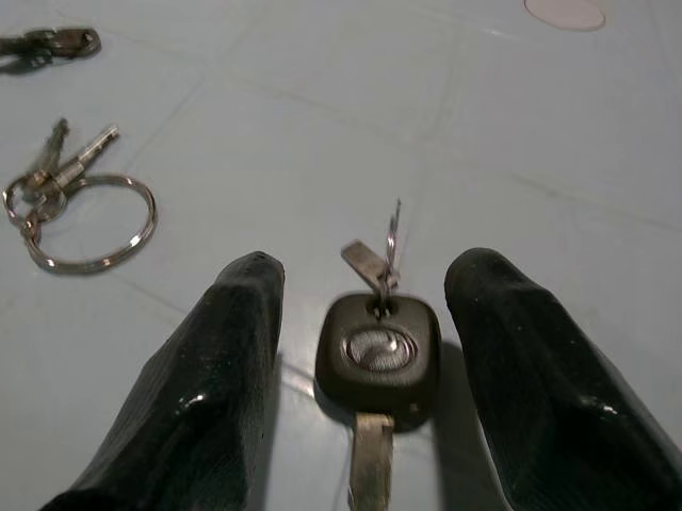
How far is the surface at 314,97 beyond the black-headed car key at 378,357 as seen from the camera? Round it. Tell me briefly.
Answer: Roughly 0.09 metres.
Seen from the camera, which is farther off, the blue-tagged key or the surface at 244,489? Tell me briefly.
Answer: No blue-tagged key in view, so I can't say.
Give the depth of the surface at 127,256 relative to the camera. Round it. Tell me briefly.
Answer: Somewhere near 0.14 metres.
